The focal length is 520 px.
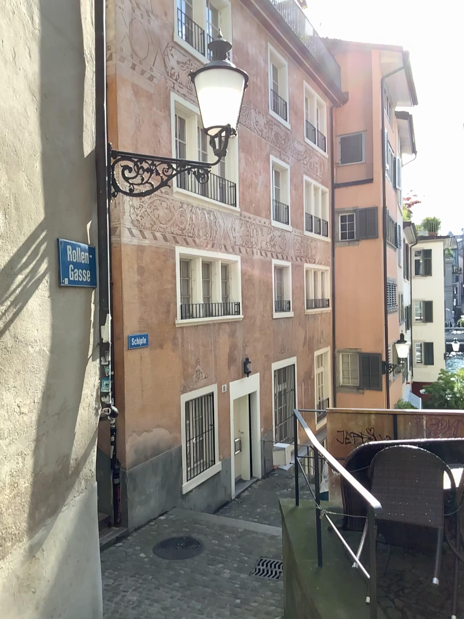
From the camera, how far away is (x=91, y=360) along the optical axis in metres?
3.75

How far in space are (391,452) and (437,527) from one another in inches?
20.0

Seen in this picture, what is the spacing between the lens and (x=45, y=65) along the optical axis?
3154 mm

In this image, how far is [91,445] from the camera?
3770 millimetres

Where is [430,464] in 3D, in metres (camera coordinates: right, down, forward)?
(1.23, 0.98, 3.22)

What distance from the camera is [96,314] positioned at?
3795mm

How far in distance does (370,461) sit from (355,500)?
0.90m

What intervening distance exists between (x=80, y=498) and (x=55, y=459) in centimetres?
51

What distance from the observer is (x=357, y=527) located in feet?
13.4

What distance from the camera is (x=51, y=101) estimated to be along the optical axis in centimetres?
321

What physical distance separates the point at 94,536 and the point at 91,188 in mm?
2568

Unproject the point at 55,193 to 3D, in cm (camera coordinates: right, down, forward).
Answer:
(-112, -72, 325)

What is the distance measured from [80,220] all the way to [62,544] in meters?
2.17

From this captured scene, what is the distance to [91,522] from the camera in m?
3.78

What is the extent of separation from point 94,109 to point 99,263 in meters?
1.11

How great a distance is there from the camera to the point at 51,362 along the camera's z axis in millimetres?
3164

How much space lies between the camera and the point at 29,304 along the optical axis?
9.58 feet

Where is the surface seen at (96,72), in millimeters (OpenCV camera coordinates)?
(-976, -1682, 3688)
